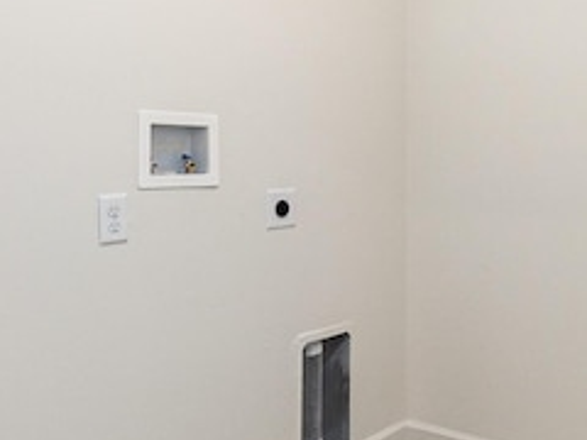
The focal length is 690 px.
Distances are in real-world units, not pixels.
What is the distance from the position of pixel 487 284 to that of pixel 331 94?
94 centimetres

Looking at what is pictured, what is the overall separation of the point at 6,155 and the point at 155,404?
0.80m

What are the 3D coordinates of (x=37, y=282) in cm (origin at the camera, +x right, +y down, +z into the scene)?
(-59, 15, 187)

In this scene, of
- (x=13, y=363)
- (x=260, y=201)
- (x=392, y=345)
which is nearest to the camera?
(x=13, y=363)

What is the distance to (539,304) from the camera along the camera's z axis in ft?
8.02

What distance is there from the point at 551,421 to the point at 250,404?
108 cm

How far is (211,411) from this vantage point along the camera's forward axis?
7.34 ft

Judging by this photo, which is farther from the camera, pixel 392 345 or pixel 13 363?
pixel 392 345

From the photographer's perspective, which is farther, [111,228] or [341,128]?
[341,128]

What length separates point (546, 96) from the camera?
2.36 m

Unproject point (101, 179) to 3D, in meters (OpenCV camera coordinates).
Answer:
(-0.48, -0.11, 1.96)

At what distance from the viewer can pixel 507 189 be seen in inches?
98.7

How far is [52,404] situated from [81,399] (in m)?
0.07

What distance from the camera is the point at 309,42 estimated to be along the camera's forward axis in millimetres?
2434

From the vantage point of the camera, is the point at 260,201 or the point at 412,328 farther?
the point at 412,328

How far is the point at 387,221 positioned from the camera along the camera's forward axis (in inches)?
110

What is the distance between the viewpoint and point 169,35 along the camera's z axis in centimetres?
206

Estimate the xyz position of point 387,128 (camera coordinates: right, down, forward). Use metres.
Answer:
(0.39, -0.37, 2.76)

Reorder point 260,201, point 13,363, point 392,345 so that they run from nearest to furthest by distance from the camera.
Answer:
point 13,363, point 260,201, point 392,345

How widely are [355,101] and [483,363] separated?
3.70 ft

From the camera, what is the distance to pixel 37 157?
184 centimetres

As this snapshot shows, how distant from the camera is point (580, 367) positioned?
2.34 metres

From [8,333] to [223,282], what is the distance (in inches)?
24.2
